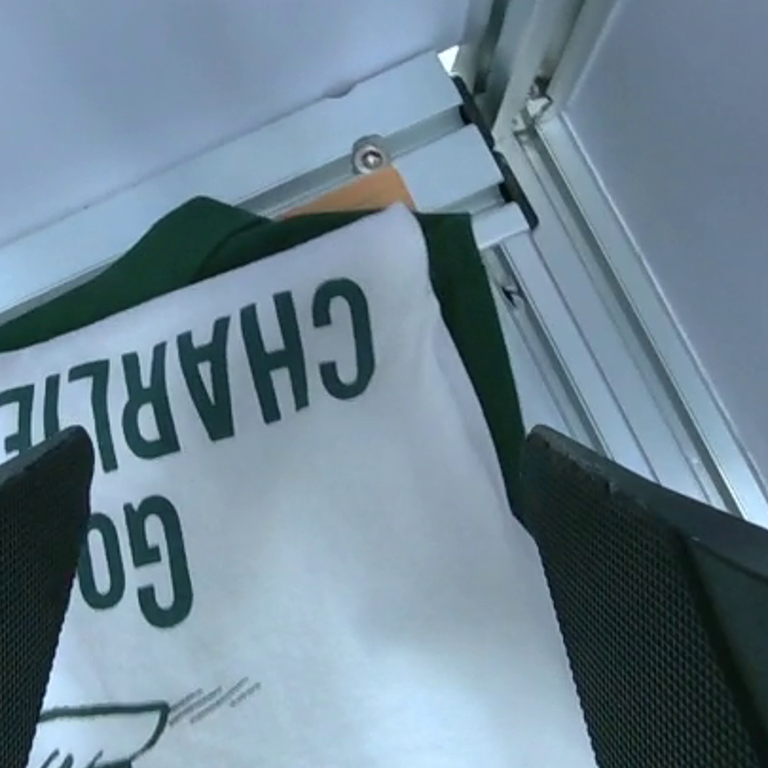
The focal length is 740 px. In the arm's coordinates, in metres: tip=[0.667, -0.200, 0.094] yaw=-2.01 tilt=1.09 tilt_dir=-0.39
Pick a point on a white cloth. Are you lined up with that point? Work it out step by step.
White cloth: at (311, 624)
Going straight down, the gripper lands at: (319, 465)
Offset right in the image ≈ -0.002 m
Offset up in the image ≈ -0.036 m
Image right, in the arm's axes = (cos(yaw), sin(yaw)) = (cos(-2.01), sin(-2.01)) = (-0.425, -0.905)
Image up, in the arm's axes = (-sin(yaw), cos(yaw)) = (0.905, -0.425)
Move = offset right * image right + offset up * image up = -0.002 * (-0.425, -0.905) + (-0.036) * (0.905, -0.425) = (-0.032, 0.017) m
New position = tip + move = (0.667, -0.200) + (-0.032, 0.017) = (0.635, -0.183) m
Distance to move = sqrt((-0.032)^2 + 0.017^2) = 0.036 m
Lined up (within 0.02 m)? 0.036 >= 0.02, so no
